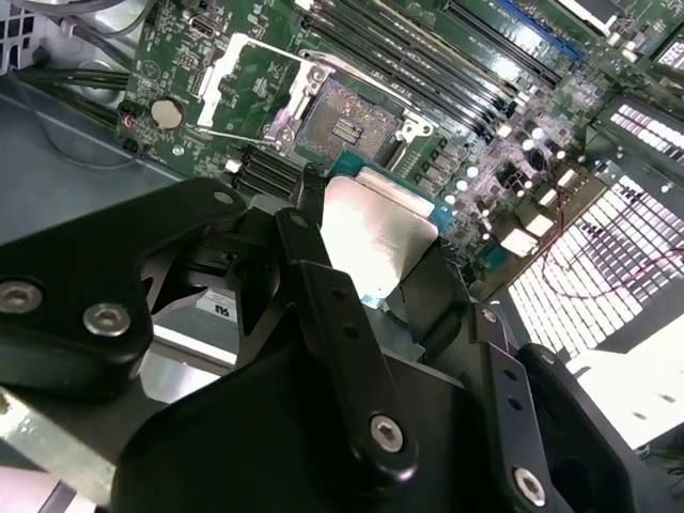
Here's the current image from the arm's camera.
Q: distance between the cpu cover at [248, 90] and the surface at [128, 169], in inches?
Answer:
4
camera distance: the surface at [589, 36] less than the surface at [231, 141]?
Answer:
yes
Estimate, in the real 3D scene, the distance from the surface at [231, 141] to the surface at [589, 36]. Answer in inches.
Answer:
9
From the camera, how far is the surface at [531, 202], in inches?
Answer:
12
